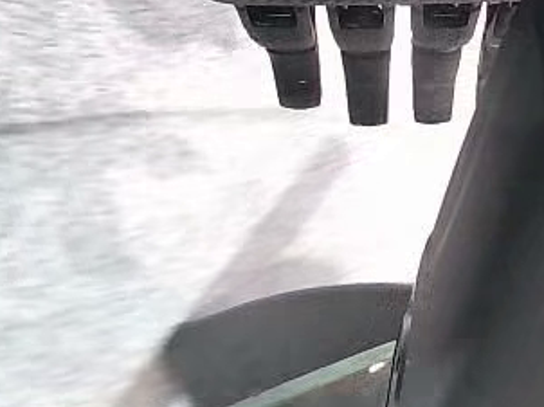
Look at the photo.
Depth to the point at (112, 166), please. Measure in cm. 49.1 centimetres
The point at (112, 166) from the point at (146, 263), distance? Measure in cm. 8.6 centimetres
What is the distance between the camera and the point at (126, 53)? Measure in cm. 49.9 centimetres
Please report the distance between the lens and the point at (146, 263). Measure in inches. 19.7 inches
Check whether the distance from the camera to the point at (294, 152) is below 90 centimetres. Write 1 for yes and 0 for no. 1
